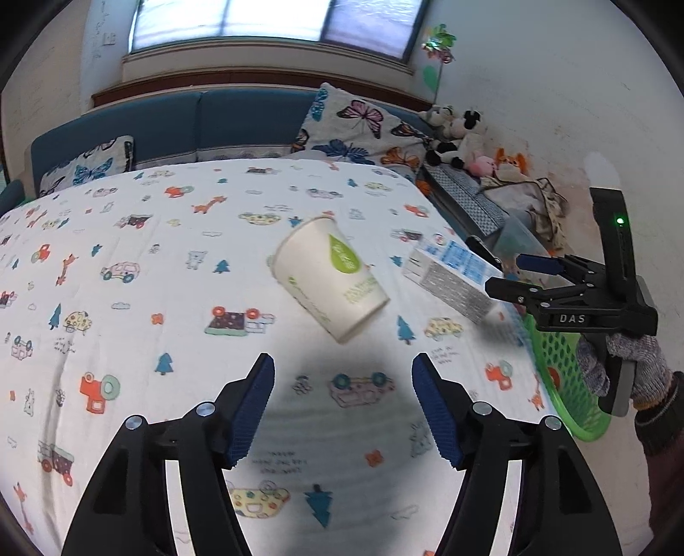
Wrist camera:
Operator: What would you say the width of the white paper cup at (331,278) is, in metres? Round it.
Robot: about 0.06 metres
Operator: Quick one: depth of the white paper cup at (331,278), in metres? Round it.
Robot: about 0.19 metres
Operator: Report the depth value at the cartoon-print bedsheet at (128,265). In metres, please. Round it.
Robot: about 0.21 metres
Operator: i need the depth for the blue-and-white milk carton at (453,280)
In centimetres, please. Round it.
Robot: about 26 centimetres
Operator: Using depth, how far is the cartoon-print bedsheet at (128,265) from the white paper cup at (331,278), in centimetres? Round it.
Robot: about 22 centimetres
